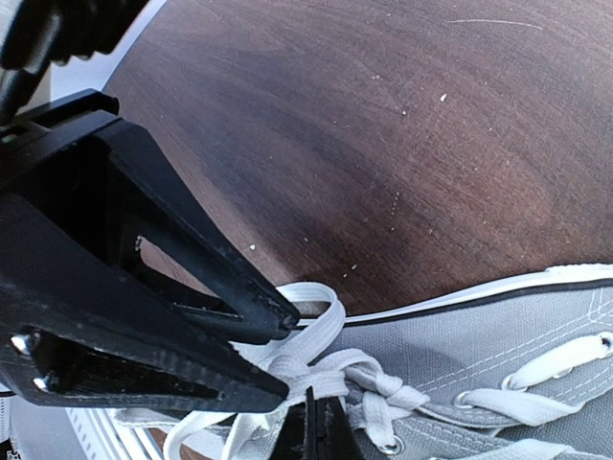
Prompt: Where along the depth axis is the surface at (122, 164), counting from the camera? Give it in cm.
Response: approximately 7.3 centimeters

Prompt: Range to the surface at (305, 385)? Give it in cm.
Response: approximately 8.3 centimeters

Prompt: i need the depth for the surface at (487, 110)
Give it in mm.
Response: approximately 132 millimeters

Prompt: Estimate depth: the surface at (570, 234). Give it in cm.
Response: approximately 10.7 centimeters

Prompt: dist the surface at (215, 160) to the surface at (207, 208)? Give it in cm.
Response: approximately 3.2 centimeters

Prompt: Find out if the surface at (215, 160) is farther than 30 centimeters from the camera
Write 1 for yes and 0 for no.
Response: 0

